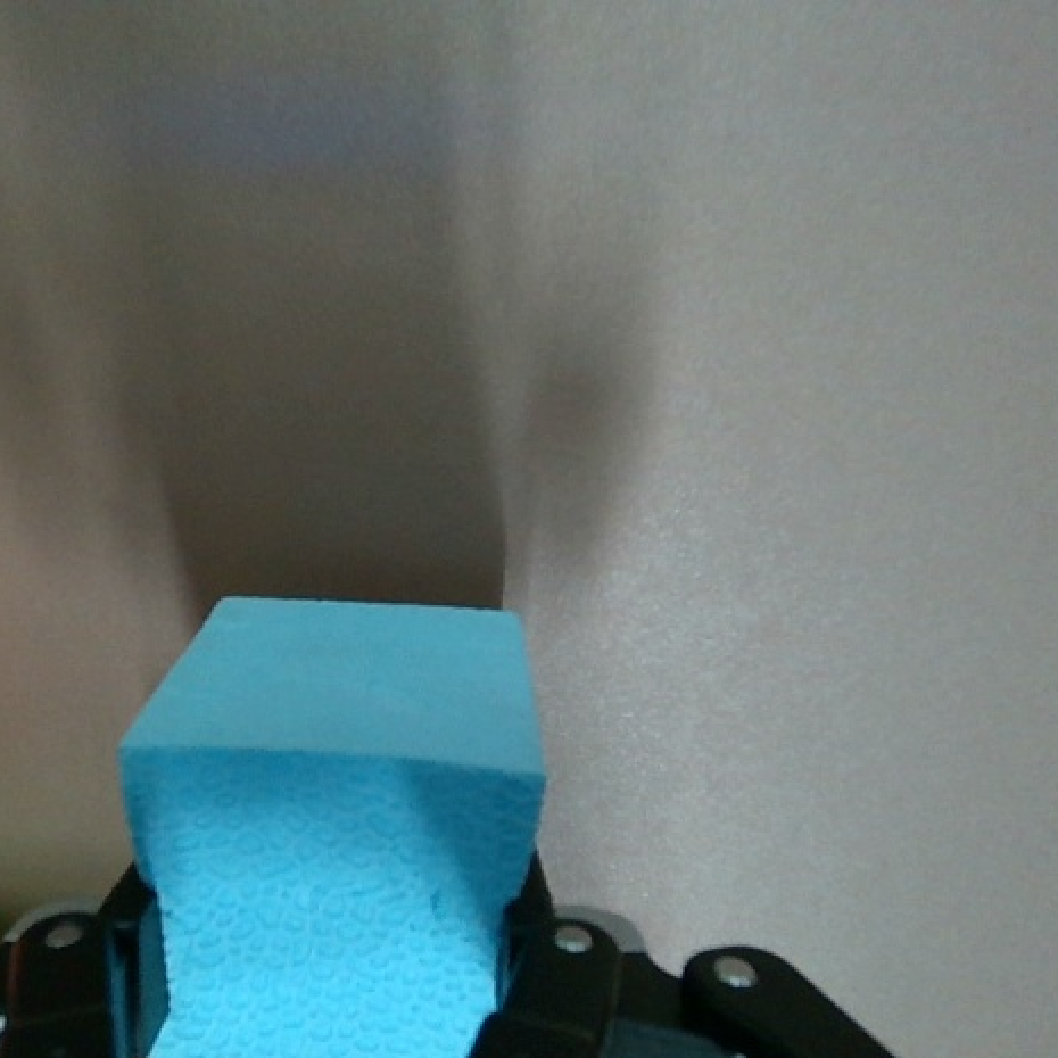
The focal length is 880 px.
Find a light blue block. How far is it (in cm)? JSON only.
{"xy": [331, 767], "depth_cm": 11.8}
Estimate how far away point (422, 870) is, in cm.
12.2
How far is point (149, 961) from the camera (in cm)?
12.6
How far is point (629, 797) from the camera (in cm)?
20.1
